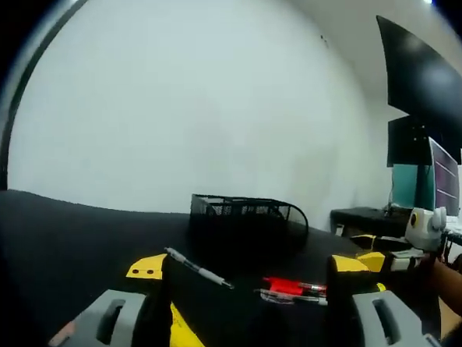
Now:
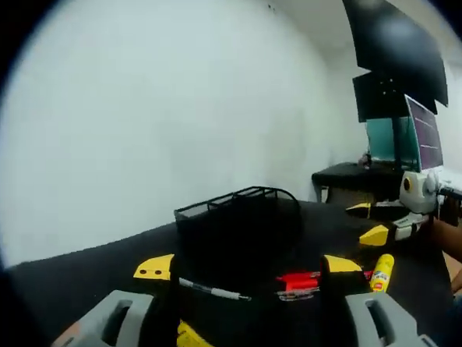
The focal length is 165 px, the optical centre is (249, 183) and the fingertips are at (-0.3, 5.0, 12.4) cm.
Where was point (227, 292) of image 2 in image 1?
[213, 274]
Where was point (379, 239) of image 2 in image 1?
[374, 264]
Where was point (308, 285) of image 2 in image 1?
[293, 292]
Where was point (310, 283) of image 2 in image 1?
[295, 291]
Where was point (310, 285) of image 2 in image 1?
[294, 293]
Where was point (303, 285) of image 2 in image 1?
[287, 291]
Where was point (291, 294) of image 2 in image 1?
[273, 295]
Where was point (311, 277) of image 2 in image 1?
[297, 286]
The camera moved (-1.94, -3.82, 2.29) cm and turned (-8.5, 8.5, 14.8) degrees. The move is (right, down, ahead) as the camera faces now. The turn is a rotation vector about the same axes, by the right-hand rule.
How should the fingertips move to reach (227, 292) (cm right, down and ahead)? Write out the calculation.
Match in image 1: (213, 274)
Lens distortion: too large to triangulate
Depth by eye ≈ 18.6 cm
Right of the camera ≈ -2.9 cm
Down from the camera ≈ 14.5 cm
From the fingertips = (right, down, depth) - fingertips = (-2.9, 14.5, 18.6) - (-0.3, 5.0, 12.4) = (-2.6, 9.5, 6.2) cm
Would the fingertips close on that exact spot? no
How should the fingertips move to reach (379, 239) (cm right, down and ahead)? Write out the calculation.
Match in image 1: (374, 264)
Lens distortion: too large to triangulate
Depth by eye ≈ 17.6 cm
Right of the camera ≈ 19.1 cm
Down from the camera ≈ 8.1 cm
From the fingertips = (right, down, depth) - fingertips = (19.1, 8.1, 17.6) - (-0.3, 5.0, 12.4) = (19.4, 3.1, 5.2) cm
Would the fingertips close on that exact spot? no
